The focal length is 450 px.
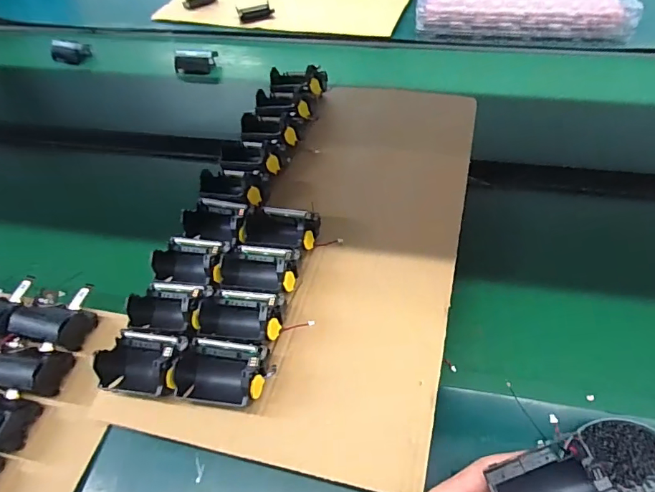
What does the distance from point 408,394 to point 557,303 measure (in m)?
0.216

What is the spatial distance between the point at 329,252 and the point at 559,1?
65.3cm

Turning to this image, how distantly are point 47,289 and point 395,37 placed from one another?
683 mm

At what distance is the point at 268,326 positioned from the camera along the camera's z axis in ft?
1.335

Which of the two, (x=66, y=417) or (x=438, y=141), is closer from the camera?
(x=66, y=417)

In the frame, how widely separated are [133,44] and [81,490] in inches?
30.88

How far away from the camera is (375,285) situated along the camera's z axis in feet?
1.487

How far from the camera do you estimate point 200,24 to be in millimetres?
915

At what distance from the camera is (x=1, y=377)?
1.461 ft

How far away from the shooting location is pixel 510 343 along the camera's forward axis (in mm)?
458

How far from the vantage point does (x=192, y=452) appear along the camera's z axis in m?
0.418

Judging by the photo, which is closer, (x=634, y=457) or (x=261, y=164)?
(x=634, y=457)

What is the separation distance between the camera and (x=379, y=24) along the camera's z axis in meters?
0.845

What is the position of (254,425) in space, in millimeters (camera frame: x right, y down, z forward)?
(-62, 153, 383)

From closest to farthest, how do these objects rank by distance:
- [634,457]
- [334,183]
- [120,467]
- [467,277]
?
[634,457], [120,467], [467,277], [334,183]

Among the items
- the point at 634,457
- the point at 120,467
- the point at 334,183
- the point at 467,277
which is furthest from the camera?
the point at 334,183

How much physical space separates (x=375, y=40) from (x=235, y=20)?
285 mm

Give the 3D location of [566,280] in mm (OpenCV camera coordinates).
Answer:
(268, 38, 492)

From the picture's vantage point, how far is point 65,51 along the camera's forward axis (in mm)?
889

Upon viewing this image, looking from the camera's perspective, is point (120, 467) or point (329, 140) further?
point (329, 140)

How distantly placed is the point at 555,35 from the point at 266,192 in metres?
0.605

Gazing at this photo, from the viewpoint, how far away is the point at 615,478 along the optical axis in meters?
0.354

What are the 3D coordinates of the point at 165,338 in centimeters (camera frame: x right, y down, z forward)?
(-14.2, 8.2, 40.3)
